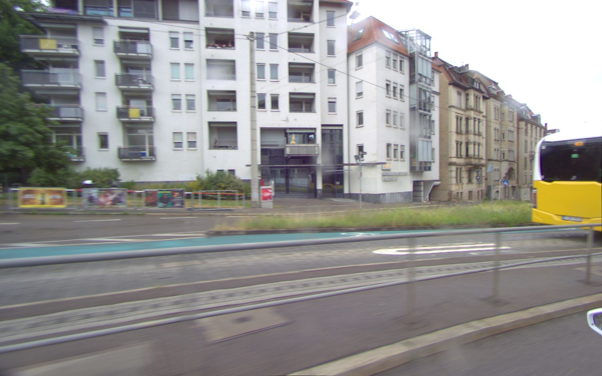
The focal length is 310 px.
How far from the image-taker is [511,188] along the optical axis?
59028mm

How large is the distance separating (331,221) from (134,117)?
2454 cm

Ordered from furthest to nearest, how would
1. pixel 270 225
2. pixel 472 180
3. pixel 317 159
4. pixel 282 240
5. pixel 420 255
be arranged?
1. pixel 472 180
2. pixel 317 159
3. pixel 270 225
4. pixel 282 240
5. pixel 420 255

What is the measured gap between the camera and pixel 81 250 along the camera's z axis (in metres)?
6.85

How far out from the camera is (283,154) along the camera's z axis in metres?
30.7

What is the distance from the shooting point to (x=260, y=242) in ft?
26.5

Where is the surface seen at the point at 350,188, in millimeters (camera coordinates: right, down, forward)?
(4844, -208, 31951)

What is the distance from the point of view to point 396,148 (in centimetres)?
3190

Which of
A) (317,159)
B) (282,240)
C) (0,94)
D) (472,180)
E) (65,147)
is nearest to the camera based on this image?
(282,240)

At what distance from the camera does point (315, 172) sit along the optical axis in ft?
100

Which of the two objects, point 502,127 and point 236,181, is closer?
point 236,181

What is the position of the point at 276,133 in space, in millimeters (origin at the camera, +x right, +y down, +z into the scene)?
(-2708, -5371, 30515)

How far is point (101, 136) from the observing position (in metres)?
34.0

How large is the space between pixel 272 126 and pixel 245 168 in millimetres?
4686

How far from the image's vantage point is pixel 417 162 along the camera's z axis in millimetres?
34367

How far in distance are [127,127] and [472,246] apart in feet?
102

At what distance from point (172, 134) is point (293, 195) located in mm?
12738

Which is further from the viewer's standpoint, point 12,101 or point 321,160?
point 321,160

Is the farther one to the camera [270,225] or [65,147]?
[65,147]

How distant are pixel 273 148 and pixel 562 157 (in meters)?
23.9

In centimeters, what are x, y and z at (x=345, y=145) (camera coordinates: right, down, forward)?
(433, -444, 3155)

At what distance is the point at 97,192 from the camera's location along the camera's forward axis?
1436 cm

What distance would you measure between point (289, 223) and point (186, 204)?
10.2 meters
